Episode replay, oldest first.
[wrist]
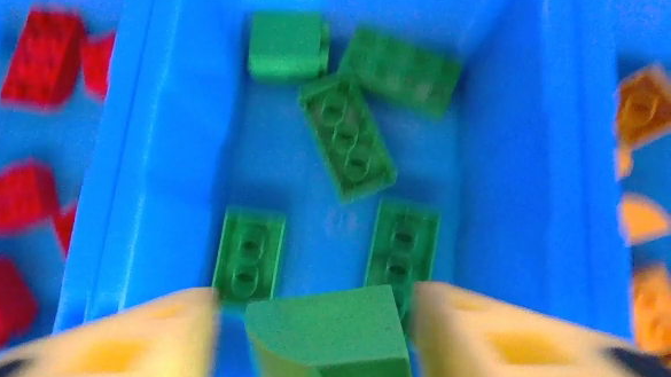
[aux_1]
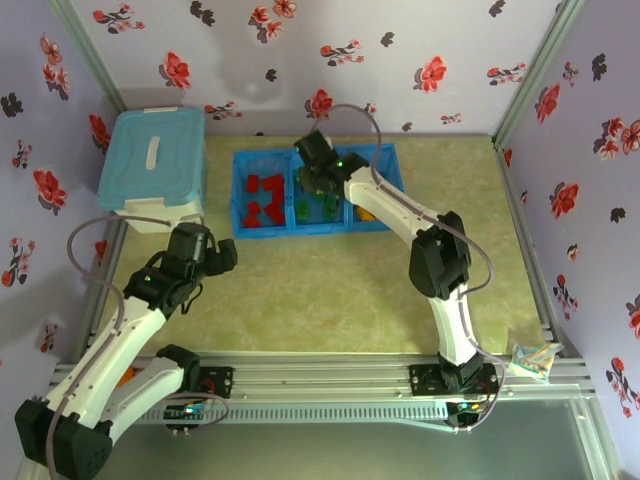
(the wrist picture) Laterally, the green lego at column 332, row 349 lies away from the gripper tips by 0.3 cm to the right.
